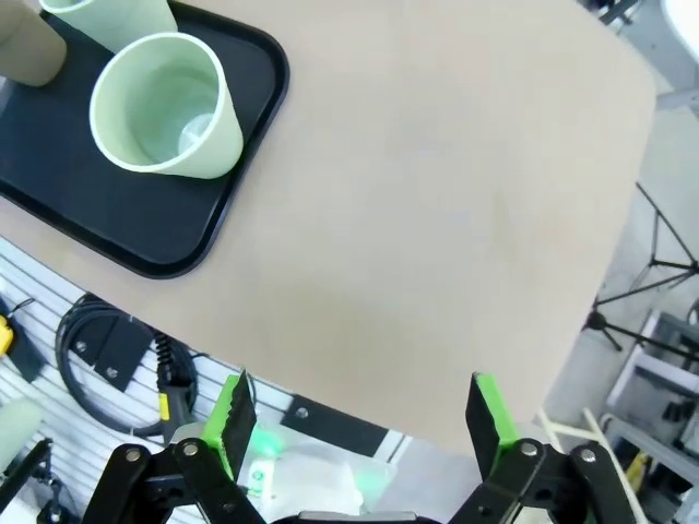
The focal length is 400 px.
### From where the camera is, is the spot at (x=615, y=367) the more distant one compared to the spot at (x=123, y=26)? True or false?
true

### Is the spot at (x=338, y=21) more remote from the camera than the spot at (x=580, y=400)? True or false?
false

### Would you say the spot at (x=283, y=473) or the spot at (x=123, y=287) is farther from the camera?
the spot at (x=283, y=473)

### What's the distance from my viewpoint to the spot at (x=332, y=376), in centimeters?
39.4 cm

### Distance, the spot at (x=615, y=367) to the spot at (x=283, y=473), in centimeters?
177.2 cm

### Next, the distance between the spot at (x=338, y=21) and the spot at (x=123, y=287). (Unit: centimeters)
34.6 cm

